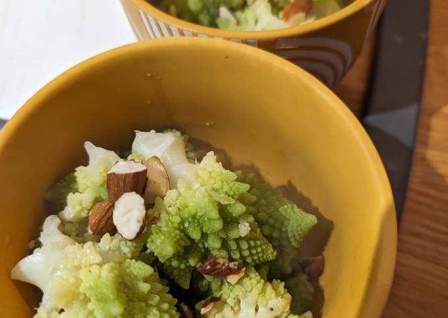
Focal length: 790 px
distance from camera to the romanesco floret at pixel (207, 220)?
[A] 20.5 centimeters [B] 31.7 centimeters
[A] 20.5 centimeters
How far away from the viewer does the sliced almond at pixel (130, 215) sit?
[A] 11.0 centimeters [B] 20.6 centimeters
[B] 20.6 centimeters
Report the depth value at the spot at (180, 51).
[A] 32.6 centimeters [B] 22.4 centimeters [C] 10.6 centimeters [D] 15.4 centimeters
[B] 22.4 centimeters
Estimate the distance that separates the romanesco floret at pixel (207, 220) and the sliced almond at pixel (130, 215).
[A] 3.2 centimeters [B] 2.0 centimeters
[B] 2.0 centimeters
